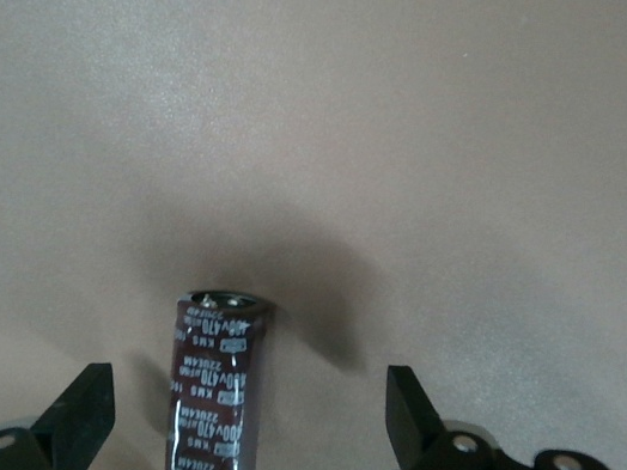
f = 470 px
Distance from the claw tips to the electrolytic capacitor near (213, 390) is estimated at 3 cm.
